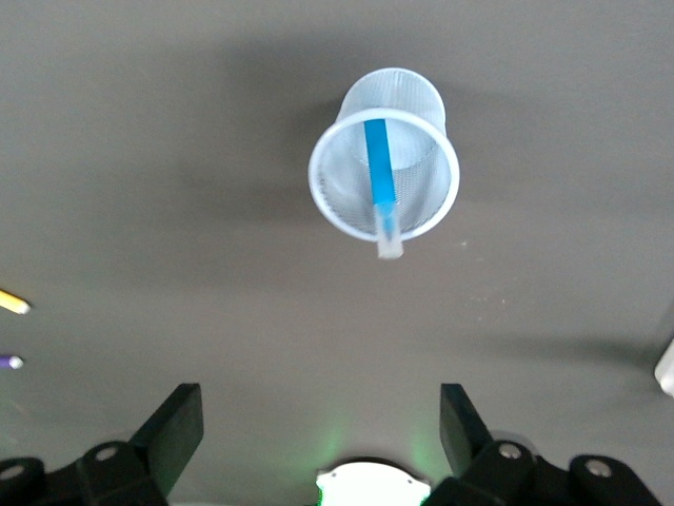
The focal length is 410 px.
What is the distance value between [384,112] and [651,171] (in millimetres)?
245

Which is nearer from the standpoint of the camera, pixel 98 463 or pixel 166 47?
pixel 98 463

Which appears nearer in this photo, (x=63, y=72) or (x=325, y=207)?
(x=325, y=207)

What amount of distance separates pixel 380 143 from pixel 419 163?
2.85 inches

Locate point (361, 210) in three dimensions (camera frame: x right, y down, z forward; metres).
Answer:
(0.015, -0.031, 0.288)

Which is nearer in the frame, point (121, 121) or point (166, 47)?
point (166, 47)

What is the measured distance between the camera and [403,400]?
1.803 ft

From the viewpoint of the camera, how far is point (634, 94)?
0.945 ft

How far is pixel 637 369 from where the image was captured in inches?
17.96

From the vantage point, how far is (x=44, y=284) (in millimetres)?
499

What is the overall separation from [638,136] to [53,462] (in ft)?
3.62

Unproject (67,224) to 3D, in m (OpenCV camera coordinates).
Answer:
(-0.292, -0.033, 0.433)

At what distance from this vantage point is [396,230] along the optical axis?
259 millimetres

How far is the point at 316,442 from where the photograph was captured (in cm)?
64.8

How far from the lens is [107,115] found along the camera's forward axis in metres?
0.35

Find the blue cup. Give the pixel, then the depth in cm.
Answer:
(416, 100), 24.7 cm

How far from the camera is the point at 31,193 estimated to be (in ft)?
1.36

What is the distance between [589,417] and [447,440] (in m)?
0.50
